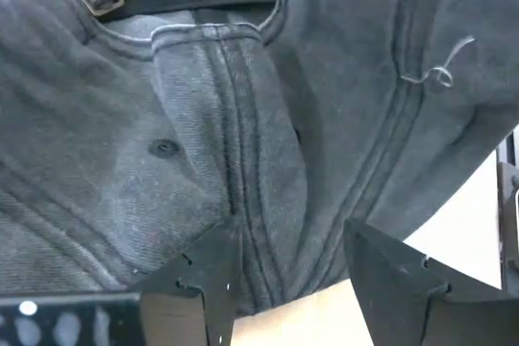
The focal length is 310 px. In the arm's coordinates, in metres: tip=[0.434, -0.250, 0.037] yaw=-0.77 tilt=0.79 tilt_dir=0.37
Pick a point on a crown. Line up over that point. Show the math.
Crown: pixel (251, 192)
Going straight down, the gripper lands at: (269, 240)
Error right in the image ≈ -0.008 m
Error up in the image ≈ 0.020 m
Image right, in the arm's axes = (cos(yaw), sin(yaw)) = (cos(-0.77), sin(-0.77)) = (0.718, -0.696)
Image up, in the arm's axes = (-sin(yaw), cos(yaw)) = (0.696, 0.718)
Move = error right · image right + error up · image up = -0.008 · (0.718, -0.696) + 0.020 · (0.696, 0.718) = (0.008, 0.020) m
Target = tip + move = (0.434, -0.250) + (0.008, 0.020) = (0.442, -0.230) m
Distance to move = √(0.008² + 0.020²) = 0.022 m
Lined up before the move (within 0.02 m)? 0.022 ≥ 0.02, so no
